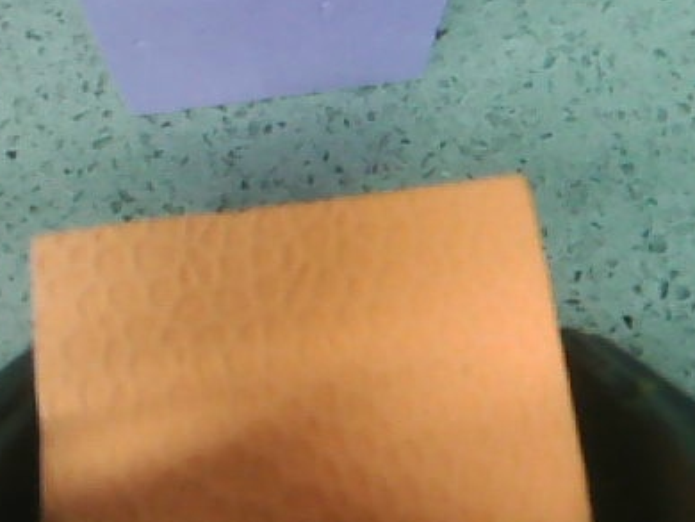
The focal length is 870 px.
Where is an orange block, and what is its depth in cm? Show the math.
Position in the image: (312, 449)
Edge pixels: (44, 446), (572, 419)
Size in the image = √((572 − 44)² + (446 − 419)²) = 529 px
Real size ≈ 5.5 cm
Depth = focal length × real size / size in the image = 870 × 5.5 / 529 = 9.0 cm
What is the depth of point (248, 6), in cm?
14.0
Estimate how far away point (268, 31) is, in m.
0.148
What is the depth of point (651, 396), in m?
0.091
